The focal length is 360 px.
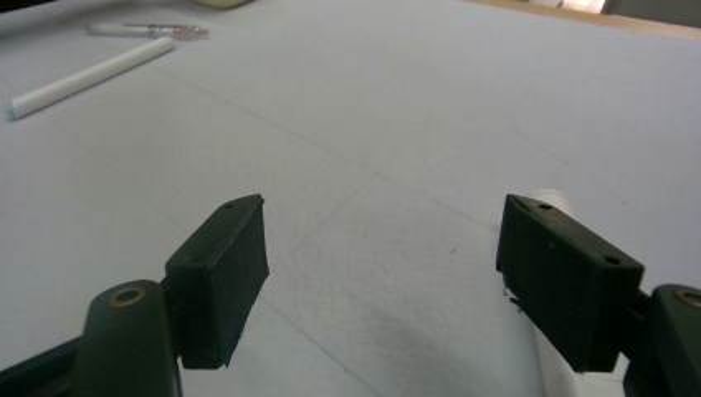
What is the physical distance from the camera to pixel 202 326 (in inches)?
2.68

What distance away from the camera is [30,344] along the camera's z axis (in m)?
0.141

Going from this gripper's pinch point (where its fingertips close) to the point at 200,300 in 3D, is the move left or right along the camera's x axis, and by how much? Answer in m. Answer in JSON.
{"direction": "left", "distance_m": 0.037}

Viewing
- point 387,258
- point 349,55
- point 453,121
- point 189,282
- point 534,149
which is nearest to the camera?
point 189,282

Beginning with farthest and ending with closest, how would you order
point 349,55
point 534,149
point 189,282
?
point 349,55
point 534,149
point 189,282

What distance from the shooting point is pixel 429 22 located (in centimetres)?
36.1

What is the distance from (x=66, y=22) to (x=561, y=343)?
1.794ft

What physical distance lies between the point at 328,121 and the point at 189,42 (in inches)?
8.23

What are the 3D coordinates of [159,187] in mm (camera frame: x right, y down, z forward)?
(-108, -6, 203)

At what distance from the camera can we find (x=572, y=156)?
207 millimetres

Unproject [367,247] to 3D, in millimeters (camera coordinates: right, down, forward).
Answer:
(8, 23, 167)

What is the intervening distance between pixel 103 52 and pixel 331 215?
31.8 cm

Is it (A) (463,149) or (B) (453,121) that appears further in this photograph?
(B) (453,121)

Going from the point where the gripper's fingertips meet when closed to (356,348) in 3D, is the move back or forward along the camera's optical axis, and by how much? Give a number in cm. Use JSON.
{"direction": "forward", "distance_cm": 2.2}

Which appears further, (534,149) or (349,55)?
(349,55)

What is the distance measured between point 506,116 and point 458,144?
0.047m

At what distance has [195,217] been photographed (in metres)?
0.185

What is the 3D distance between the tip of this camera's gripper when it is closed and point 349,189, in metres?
0.083

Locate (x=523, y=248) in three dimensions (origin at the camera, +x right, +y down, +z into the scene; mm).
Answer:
(42, 12, 88)

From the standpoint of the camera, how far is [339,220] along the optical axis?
0.587 ft

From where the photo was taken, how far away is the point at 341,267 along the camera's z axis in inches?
6.30

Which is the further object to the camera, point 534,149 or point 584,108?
point 584,108

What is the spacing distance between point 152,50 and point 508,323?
1.166 ft

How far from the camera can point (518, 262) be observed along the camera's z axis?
0.295 ft

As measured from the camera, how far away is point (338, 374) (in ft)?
0.420

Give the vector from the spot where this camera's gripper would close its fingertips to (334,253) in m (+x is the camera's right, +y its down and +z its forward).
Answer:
(-0.016, 0.019, 0.053)

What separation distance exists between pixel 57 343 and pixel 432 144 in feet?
0.670
